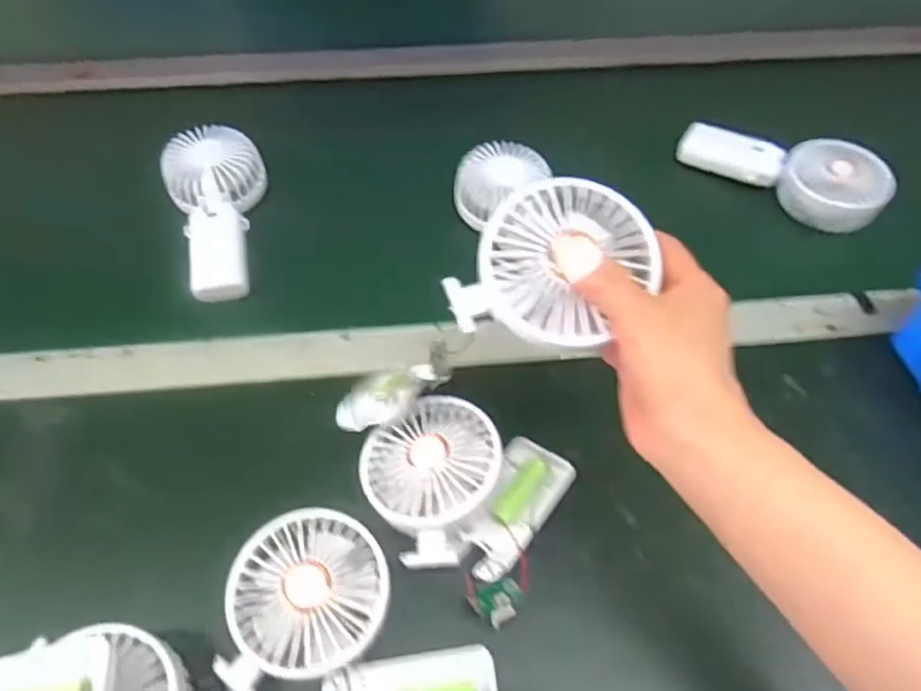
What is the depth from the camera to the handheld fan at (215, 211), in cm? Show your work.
Edges: (202, 125), (246, 296)
True size across the line of sight ≈ 15.6 cm
Apparent size = √((246 - 202)² + (296 - 125)²) = 177 px
Focal length ≈ 630 px
Depth = focal length · true size / apparent size = 630 · 15.6 / 177 = 55.5 cm
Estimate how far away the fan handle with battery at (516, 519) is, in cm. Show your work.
Edges: (552, 452), (472, 576)
True size across the line of sight ≈ 9.5 cm
Apparent size = √((552 - 472)² + (576 - 452)²) = 148 px
Depth = focal length · true size / apparent size = 630 · 9.5 / 148 = 40.4 cm
